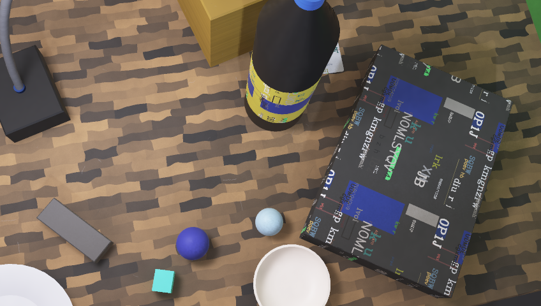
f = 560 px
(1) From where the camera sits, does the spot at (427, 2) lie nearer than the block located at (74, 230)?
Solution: No.
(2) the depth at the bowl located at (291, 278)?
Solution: Around 74.7 centimetres.
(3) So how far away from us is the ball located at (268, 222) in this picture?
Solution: Around 72.9 centimetres.
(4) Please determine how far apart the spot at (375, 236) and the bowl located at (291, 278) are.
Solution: Around 12.4 centimetres.
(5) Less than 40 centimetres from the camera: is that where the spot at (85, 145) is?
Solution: No.
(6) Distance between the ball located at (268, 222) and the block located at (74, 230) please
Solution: Around 24.9 centimetres.
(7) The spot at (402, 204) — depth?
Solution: Around 74.0 centimetres.
